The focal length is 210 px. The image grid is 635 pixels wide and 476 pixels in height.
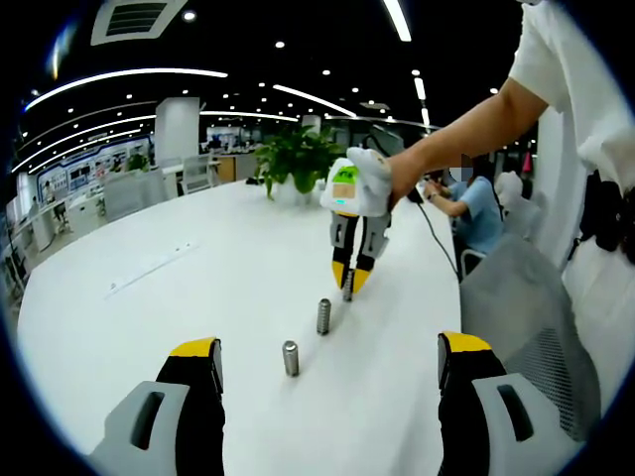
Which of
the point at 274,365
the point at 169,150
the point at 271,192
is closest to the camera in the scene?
the point at 274,365

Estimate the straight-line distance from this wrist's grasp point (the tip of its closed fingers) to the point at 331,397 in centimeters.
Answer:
13.1

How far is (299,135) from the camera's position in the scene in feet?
2.180

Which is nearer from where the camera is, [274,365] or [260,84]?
[274,365]

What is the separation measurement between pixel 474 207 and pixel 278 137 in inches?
36.68

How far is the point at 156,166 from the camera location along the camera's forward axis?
3.507 meters

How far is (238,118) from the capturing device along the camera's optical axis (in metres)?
5.111

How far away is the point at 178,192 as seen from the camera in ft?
7.833

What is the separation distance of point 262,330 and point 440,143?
0.367m

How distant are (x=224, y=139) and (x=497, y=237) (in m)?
6.527

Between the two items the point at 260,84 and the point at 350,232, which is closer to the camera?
the point at 350,232

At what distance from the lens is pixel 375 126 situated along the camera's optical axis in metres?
5.092

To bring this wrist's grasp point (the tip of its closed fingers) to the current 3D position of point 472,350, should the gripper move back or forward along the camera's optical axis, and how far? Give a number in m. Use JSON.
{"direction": "back", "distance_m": 0.043}

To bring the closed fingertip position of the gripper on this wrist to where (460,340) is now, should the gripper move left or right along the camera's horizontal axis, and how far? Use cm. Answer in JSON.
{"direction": "right", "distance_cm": 6.6}

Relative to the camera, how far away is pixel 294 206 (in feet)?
2.525

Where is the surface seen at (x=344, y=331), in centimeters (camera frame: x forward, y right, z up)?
(27.5, 2.6, -12.6)

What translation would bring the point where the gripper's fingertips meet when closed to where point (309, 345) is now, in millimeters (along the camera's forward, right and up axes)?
(135, -26, -77)

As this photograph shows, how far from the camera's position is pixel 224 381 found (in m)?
0.184

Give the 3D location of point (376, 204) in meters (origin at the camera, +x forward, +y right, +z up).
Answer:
(0.227, 0.056, 0.042)

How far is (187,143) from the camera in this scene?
421.8 cm

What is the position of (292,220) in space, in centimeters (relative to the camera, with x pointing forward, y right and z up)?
(64.1, -10.4, 6.6)

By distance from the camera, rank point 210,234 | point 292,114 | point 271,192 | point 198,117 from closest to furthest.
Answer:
1. point 210,234
2. point 271,192
3. point 198,117
4. point 292,114

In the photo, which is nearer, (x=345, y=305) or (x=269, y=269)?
(x=345, y=305)

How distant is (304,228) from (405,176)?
376 millimetres

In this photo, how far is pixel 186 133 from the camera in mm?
4082

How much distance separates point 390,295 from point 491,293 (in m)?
0.193

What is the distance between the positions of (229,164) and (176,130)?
6.680ft
